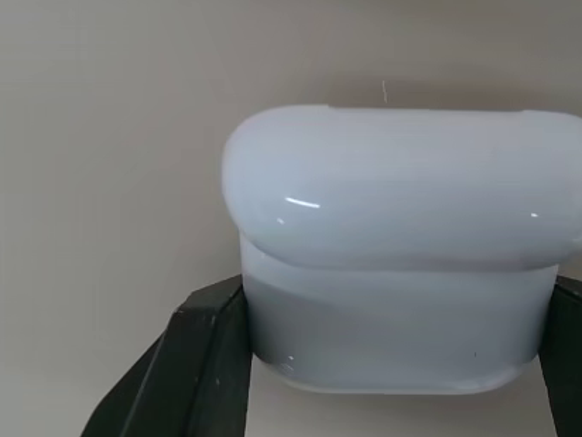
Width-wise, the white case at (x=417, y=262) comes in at 4.7cm.
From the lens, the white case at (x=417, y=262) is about 7.7cm away.
